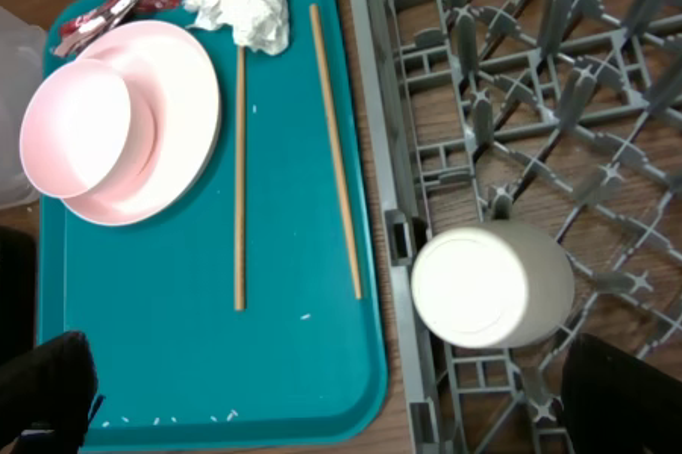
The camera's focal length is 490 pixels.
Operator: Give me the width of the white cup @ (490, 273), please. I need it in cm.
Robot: about 5.7 centimetres
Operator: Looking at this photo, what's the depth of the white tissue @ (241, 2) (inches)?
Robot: about 15.5 inches
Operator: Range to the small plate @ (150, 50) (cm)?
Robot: about 43.7 centimetres
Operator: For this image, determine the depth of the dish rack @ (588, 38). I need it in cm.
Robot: about 32.3 centimetres
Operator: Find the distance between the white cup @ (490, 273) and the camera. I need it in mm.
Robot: about 228 millimetres
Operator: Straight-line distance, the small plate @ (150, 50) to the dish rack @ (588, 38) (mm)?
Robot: about 350 millimetres
